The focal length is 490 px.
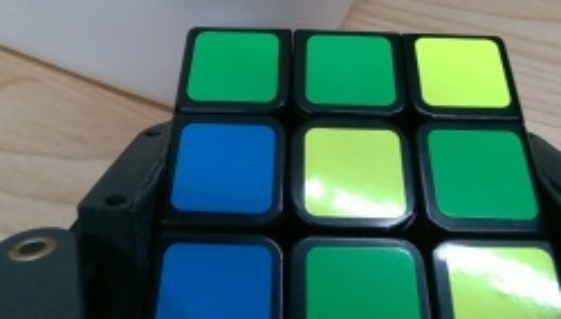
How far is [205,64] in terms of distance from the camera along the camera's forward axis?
9.3 cm

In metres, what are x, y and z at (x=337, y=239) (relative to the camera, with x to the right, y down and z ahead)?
(0.009, 0.012, 0.074)

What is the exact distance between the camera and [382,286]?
7.0cm

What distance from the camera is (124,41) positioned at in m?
0.15

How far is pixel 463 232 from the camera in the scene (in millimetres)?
74

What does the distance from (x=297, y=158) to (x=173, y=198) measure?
0.02m

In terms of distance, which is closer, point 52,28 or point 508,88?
point 508,88

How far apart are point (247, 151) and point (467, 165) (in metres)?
0.04

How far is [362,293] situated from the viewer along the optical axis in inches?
2.74

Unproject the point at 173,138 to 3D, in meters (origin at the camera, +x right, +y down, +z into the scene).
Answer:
(-0.018, -0.004, 0.085)

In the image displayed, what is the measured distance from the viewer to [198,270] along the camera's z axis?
7.3cm

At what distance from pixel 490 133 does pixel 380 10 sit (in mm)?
94

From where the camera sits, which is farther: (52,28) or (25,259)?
(52,28)

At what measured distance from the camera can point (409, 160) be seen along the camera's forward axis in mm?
81

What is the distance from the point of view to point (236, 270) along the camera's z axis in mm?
73

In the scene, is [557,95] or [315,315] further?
[557,95]

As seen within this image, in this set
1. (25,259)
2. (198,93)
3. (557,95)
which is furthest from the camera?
(557,95)

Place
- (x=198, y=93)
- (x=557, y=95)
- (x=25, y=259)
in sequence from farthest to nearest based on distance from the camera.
(x=557, y=95) > (x=198, y=93) > (x=25, y=259)

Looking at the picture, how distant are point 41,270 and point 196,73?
4.4cm

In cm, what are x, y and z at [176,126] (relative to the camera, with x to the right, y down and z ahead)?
(-1.8, -0.6, 8.6)

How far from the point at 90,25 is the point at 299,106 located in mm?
100

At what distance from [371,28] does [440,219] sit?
0.332 ft

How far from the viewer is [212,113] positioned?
0.286ft
